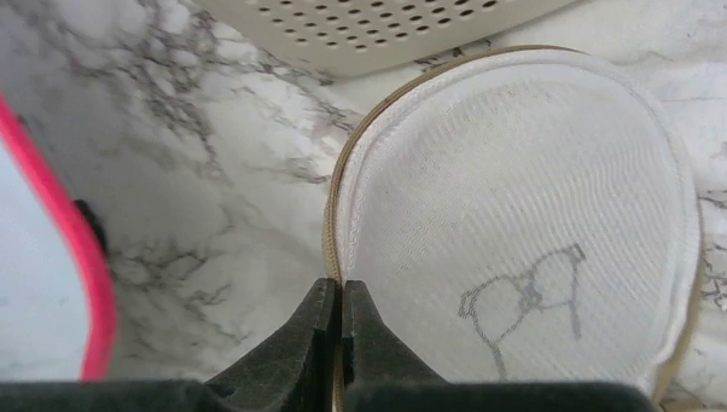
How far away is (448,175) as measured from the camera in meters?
0.174

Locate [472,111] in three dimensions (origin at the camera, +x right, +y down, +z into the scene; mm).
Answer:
(36, -31, 173)

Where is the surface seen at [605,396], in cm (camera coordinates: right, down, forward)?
(1.6, 1.2, 3.4)

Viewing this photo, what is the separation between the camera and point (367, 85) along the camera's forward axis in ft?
0.963

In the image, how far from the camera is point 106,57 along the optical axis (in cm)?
38.5

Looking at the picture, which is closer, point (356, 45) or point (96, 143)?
point (356, 45)

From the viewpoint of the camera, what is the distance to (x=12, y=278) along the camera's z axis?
18.4 cm

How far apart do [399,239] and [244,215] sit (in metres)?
0.166

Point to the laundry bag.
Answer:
(512,210)

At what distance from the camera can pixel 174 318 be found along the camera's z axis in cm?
32.3

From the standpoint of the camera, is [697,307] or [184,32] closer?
[697,307]

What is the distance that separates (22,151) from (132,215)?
0.691 feet

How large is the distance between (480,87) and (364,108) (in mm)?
127

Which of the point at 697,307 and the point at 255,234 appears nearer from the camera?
the point at 697,307

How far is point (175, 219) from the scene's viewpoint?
33.6 centimetres

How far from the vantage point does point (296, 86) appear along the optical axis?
1.029ft

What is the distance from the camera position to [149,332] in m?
0.330

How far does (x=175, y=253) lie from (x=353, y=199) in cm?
20.9
